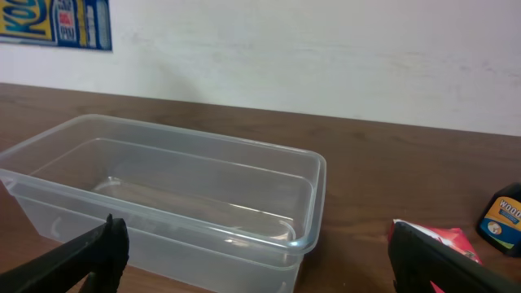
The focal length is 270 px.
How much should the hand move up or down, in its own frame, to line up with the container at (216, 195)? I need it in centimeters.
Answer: Move the gripper 13.4 centimeters down.
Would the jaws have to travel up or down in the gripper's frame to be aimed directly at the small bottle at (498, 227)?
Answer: Shift down.
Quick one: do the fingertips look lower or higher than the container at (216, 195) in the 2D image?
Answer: In the 2D image, the fingertips appear lower than the container at (216, 195).
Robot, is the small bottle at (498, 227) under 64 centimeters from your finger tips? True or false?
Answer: True
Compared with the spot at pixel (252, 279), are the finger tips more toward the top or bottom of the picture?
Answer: The finger tips are closer to the top edge than the spot at pixel (252, 279).
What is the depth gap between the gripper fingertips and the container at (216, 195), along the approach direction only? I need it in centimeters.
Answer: Estimated 21.8 centimeters.
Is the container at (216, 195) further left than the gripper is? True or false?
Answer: True
